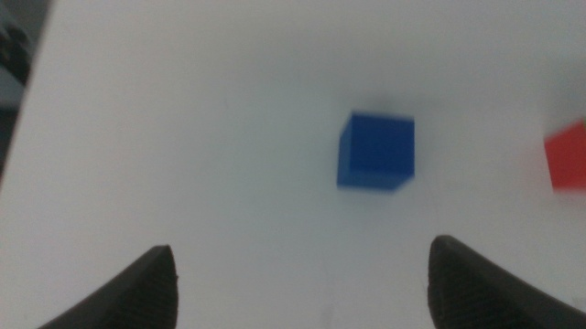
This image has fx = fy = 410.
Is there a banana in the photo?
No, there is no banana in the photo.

How far is the surface at (406, 290) from me, looking through this camera? Answer in cm.
32.6

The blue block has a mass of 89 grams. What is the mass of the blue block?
The blue block has a mass of 89 grams.

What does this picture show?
A blurry view of a pale surface with a blue block and a partly visible red block on it, and two dark gripper fingers at the bottom edge.

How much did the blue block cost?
Can't tell from the photo.

